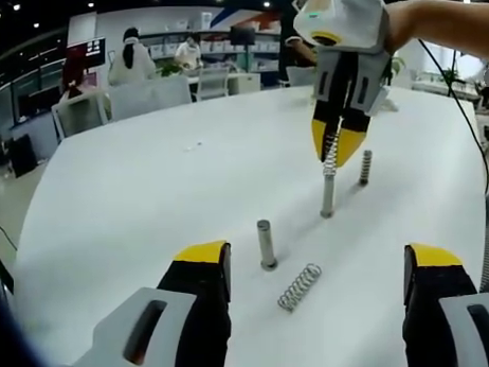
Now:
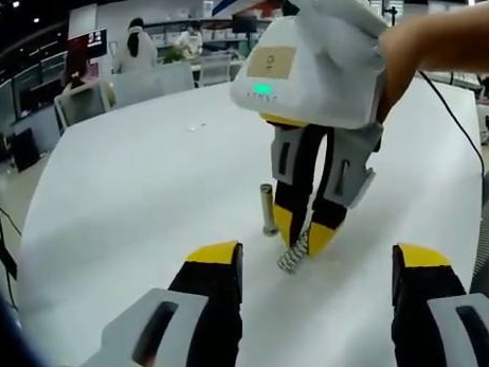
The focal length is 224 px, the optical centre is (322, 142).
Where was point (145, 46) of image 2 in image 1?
[140, 57]
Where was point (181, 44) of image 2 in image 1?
[180, 55]
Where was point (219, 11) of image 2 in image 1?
[217, 22]
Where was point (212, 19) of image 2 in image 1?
[210, 31]
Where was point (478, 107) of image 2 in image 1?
[477, 117]
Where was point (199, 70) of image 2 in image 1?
[197, 83]
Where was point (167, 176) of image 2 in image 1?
[164, 199]
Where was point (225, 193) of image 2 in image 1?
[225, 220]
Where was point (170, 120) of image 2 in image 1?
[167, 136]
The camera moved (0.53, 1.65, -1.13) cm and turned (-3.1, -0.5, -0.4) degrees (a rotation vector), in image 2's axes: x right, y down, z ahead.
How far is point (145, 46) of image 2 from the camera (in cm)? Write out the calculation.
In image 1: (140, 57)
Lens distortion: too large to triangulate
Depth by eye ≈ 109.5 cm
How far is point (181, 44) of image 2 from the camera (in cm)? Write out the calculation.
In image 1: (180, 55)
Lens distortion: too large to triangulate
Depth by eye ≈ 320.4 cm
